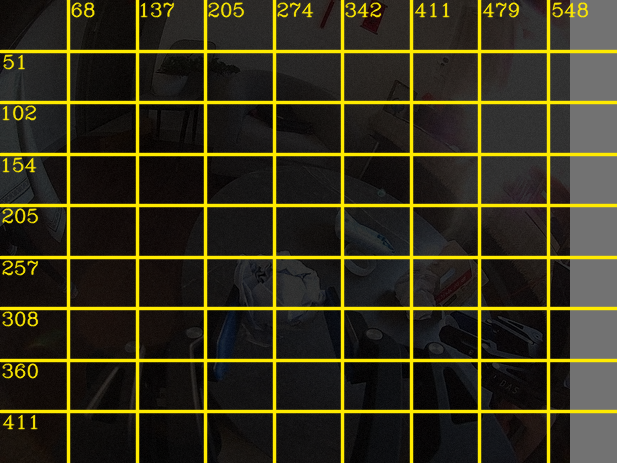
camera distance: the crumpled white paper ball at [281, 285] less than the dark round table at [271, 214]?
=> Yes
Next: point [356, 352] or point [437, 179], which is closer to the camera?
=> point [356, 352]
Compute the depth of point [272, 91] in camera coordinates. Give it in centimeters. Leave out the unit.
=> 117.9
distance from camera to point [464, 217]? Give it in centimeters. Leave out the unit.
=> 91.4
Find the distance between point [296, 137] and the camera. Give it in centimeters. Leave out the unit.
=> 106.7
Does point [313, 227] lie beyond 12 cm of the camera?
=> Yes
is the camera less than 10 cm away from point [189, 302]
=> No
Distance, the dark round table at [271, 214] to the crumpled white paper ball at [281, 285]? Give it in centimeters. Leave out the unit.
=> 15.2
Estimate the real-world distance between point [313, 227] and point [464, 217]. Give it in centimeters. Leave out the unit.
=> 118.6
